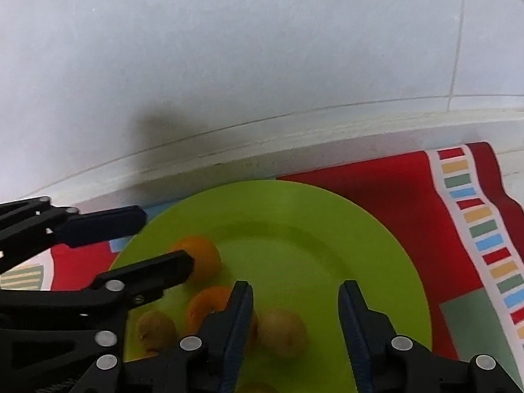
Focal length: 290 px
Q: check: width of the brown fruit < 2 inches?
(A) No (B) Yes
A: (B) Yes
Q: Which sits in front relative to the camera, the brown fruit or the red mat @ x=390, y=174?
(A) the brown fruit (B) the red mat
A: (A) the brown fruit
